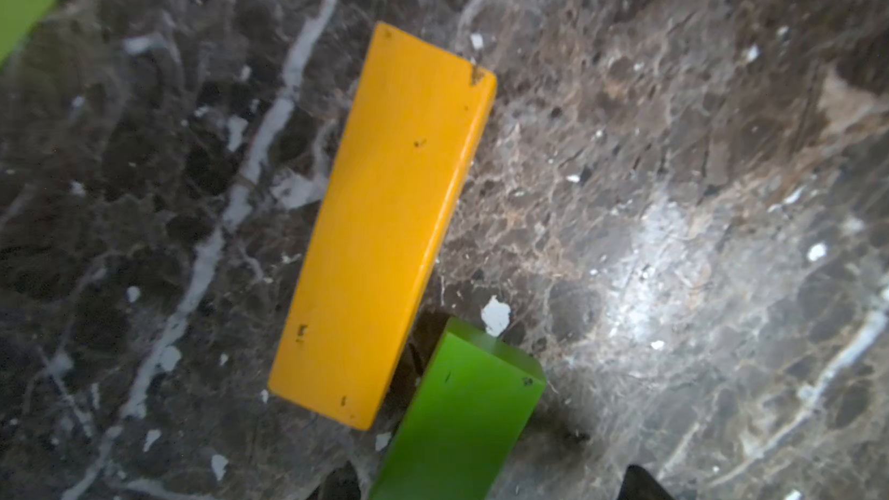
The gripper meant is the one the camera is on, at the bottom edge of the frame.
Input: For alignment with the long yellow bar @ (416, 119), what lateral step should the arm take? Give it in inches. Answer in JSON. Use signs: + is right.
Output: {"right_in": -0.6}
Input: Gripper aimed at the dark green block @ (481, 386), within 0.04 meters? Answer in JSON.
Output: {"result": true}
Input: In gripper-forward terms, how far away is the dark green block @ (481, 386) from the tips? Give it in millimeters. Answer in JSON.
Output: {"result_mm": 9}
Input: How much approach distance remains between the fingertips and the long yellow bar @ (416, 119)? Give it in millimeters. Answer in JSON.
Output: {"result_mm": 28}
